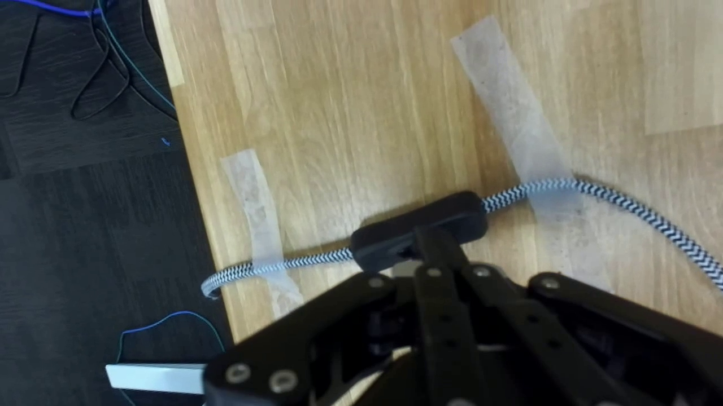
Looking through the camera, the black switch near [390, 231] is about 17.6 centimetres away.
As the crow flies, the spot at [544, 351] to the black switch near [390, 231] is 9.6 centimetres.
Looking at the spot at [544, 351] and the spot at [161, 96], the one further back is the spot at [161, 96].
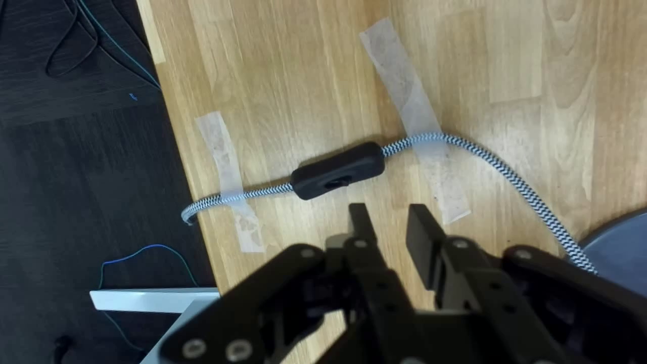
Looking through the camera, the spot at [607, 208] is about 21.8 centimetres away.
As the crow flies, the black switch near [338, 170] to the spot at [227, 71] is 9.6 centimetres.
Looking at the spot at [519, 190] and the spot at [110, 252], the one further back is the spot at [110, 252].
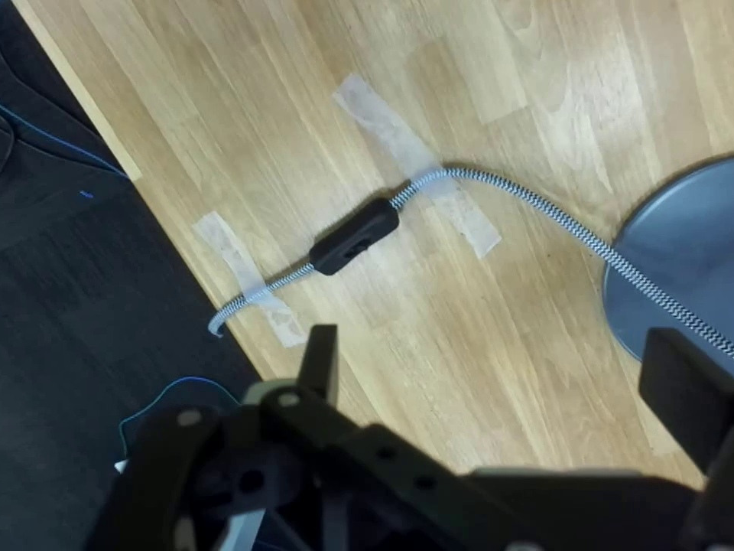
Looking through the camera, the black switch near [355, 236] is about 32.0 centimetres away.
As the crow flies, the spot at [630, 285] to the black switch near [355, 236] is 16.6 centimetres.
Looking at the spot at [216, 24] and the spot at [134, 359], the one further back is the spot at [134, 359].
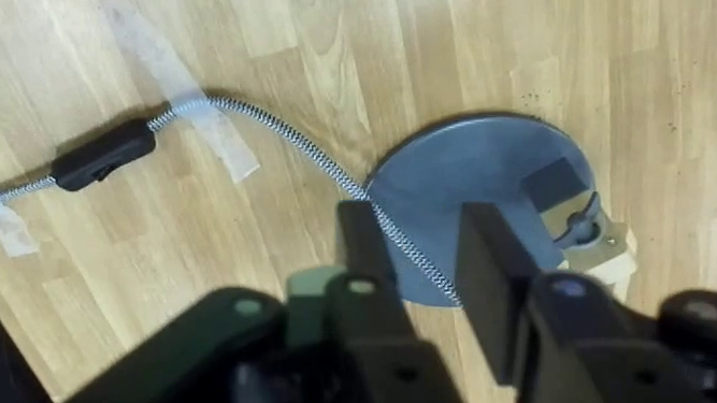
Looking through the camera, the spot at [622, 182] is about 50.4 centimetres away.
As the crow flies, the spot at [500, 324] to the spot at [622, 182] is 38.2 centimetres.
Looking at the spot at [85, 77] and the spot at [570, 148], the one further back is the spot at [570, 148].
